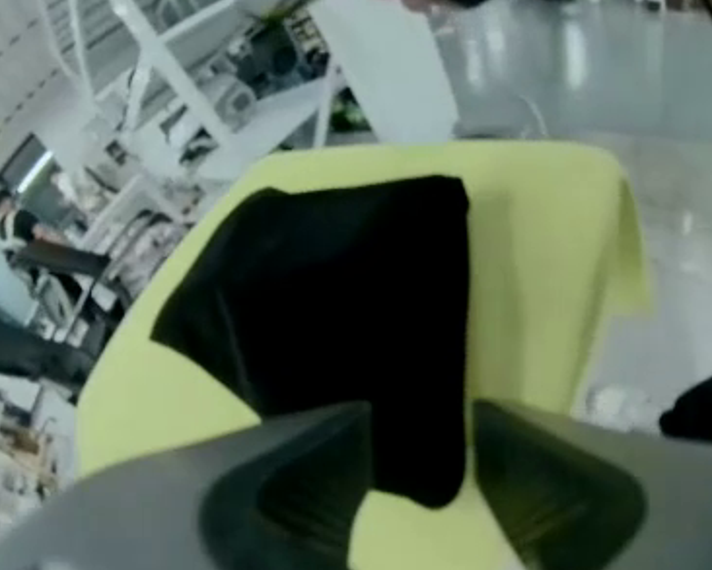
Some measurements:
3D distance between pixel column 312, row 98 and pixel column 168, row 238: 88.3 centimeters
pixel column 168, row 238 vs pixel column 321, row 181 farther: Pixel column 168, row 238
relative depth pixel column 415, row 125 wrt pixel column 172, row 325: 63.9 centimeters
